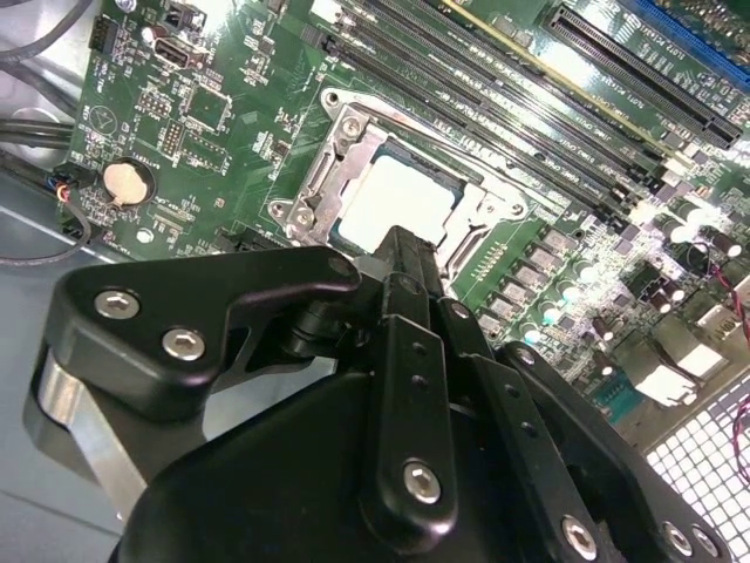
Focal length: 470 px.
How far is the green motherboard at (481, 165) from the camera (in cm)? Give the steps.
Physical size ≈ 28.5 cm
Opposite edges: (93, 37), (736, 249)
Apparent size = √((736 - 93)² + (249 - 37)²) = 677 px
Depth = focal length × physical size / apparent size = 470 × 28.5 / 677 = 19.8 cm
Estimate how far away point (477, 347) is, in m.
0.11
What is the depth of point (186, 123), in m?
0.20
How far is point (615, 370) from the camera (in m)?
0.25
